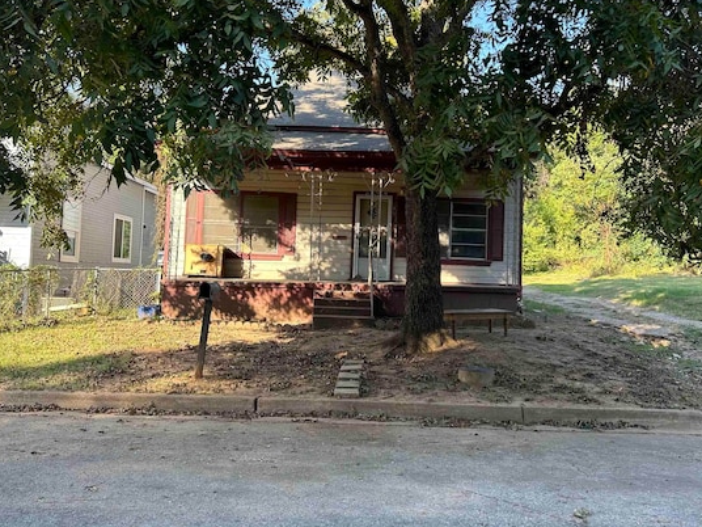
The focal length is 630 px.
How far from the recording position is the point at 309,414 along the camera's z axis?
6.75m

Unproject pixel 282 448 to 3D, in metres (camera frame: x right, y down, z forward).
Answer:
(-0.60, 1.61, 5.46)

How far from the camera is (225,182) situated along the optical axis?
5110 millimetres

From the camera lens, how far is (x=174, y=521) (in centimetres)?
379

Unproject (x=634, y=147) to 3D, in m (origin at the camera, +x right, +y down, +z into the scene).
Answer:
(3.40, -1.39, 7.52)

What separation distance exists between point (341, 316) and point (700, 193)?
798 centimetres

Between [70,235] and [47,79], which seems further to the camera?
[70,235]

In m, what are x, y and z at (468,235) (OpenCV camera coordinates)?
(2.58, -0.62, 13.79)

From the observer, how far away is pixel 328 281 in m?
13.4

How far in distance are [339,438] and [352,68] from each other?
6.78 meters

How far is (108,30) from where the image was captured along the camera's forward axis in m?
4.73

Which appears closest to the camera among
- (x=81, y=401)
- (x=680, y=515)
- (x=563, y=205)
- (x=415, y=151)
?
(x=680, y=515)

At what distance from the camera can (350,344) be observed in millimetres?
10110

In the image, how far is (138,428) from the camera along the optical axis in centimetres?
608

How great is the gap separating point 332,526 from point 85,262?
16.6 m

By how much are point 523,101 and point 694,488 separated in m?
3.75

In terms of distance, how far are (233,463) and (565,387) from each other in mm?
4455

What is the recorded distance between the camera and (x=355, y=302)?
490 inches

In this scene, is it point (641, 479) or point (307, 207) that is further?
point (307, 207)

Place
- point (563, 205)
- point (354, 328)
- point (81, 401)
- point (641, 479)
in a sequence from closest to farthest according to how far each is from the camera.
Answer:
point (641, 479), point (81, 401), point (354, 328), point (563, 205)

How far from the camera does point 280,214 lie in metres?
13.7

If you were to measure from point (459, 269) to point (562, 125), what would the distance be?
641cm
